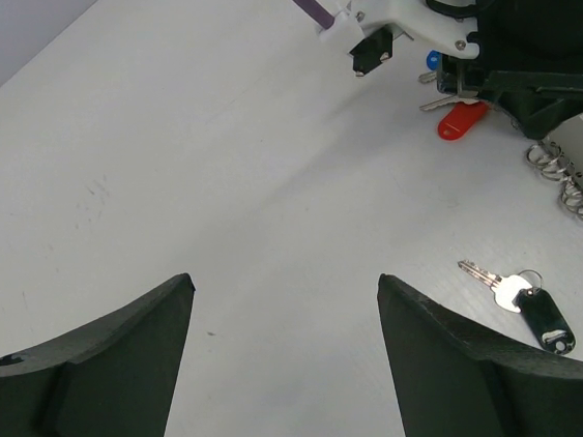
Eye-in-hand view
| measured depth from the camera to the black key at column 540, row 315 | 27.6 centimeters. |
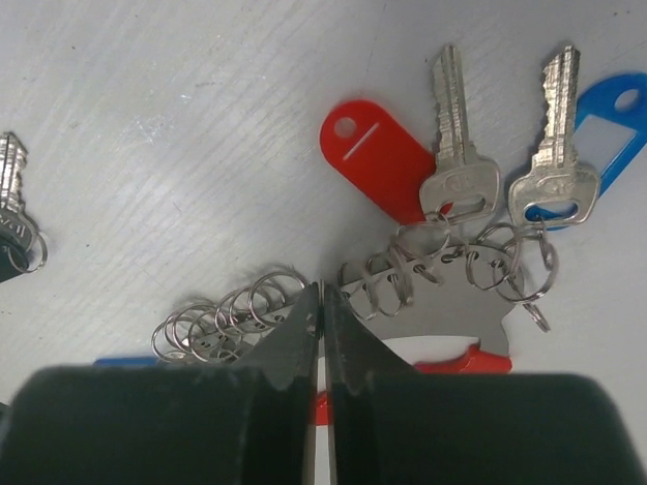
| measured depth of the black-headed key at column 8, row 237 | 15.5 centimeters. |
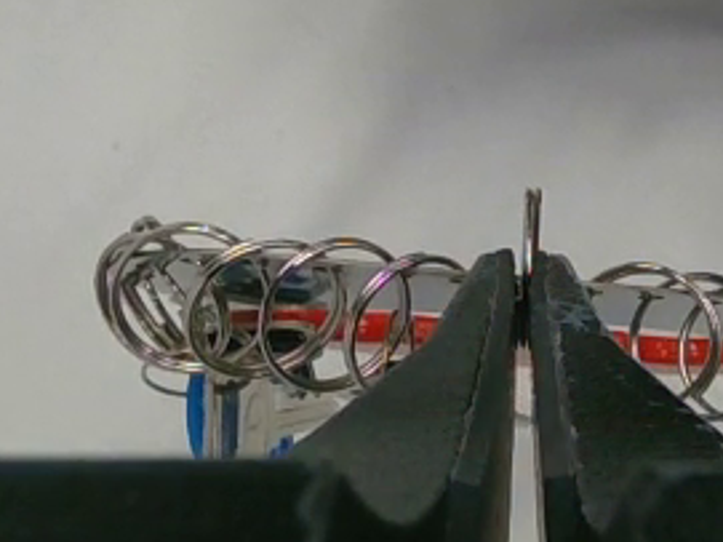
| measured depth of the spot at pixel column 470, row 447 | 8.3 centimeters. |
